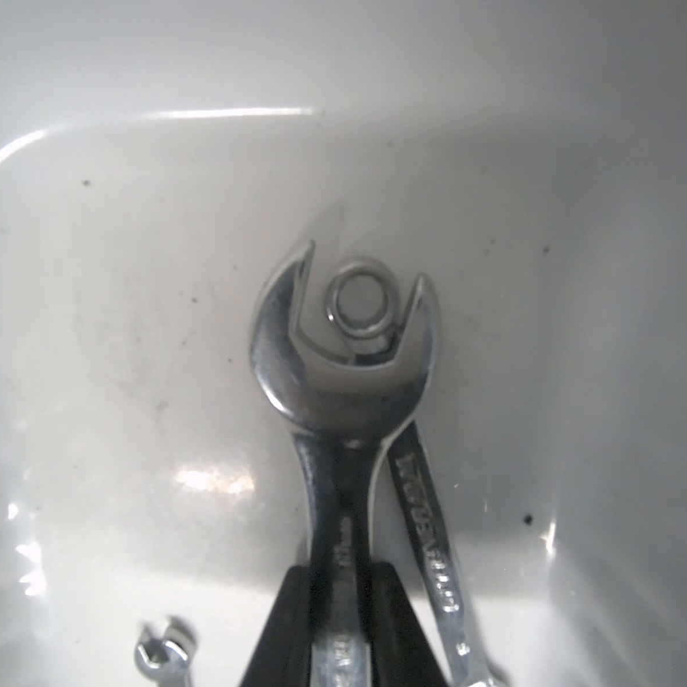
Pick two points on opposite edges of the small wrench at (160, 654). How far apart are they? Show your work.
Actual size ≈ 1.6 cm
Edges: (133, 654), (195, 654)
Size in pixels = 195 − 133 = 62 px
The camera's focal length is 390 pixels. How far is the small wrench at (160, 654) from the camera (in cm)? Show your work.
Distance from the camera = focal length × actual size ÷ size in pixels = 390 × 1.6 ÷ 62 = 10.1 cm
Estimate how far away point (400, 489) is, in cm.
9.0
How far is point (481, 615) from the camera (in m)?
0.10
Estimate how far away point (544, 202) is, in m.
0.07
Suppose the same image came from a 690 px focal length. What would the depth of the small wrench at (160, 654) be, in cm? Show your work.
Distance from the camera = focal length × actual size ÷ size in pixels = 690 × 1.6 ÷ 62 = 17.8 cm
